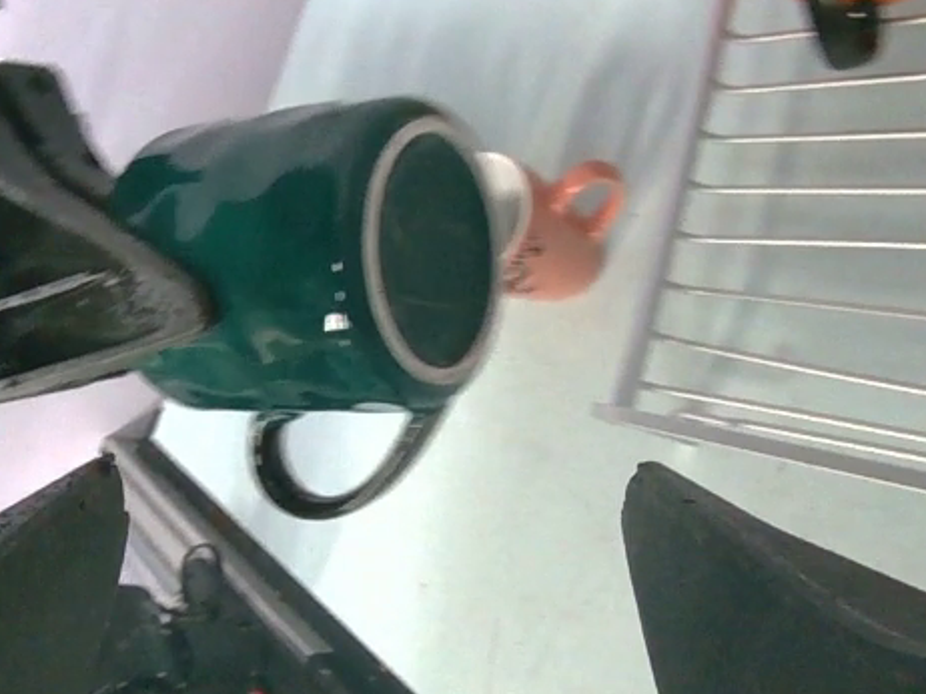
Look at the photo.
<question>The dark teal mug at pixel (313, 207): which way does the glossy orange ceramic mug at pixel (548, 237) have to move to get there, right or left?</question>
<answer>Left</answer>
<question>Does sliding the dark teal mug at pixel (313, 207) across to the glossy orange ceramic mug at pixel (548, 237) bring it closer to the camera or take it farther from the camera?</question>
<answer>Farther</answer>
